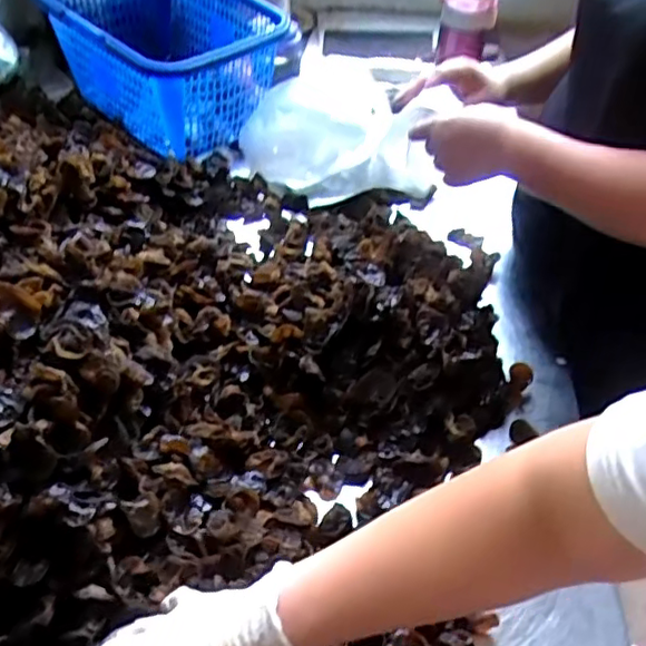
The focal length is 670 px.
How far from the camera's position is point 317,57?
3.942 ft

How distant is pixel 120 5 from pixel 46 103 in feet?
0.62

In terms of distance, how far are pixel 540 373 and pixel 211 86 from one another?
557 millimetres

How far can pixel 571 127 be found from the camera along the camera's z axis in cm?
68.0

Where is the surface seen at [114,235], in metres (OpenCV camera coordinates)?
(-0.215, -0.090, 0.703)

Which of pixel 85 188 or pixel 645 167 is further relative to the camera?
pixel 85 188

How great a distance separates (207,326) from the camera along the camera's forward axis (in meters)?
0.69

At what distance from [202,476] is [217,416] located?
0.237 ft

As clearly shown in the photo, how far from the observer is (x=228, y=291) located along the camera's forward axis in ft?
2.44

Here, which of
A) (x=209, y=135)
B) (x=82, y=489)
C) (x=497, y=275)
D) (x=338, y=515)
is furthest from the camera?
(x=209, y=135)

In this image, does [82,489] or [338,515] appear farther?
[338,515]

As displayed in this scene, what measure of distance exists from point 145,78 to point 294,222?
25.3cm

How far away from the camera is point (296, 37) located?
103.5 centimetres

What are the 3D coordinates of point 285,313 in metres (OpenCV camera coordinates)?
(-0.039, -0.010, 0.709)

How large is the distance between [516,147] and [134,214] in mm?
426

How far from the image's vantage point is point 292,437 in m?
0.64

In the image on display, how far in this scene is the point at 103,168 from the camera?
751 mm

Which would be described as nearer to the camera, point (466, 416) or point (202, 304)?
point (466, 416)

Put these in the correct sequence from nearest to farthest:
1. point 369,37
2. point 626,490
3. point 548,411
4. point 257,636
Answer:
point 626,490
point 257,636
point 548,411
point 369,37

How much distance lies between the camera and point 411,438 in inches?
25.19

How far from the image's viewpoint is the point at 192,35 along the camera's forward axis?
3.539 feet

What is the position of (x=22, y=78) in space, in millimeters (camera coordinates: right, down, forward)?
(-468, -381, 1081)

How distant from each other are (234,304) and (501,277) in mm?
324
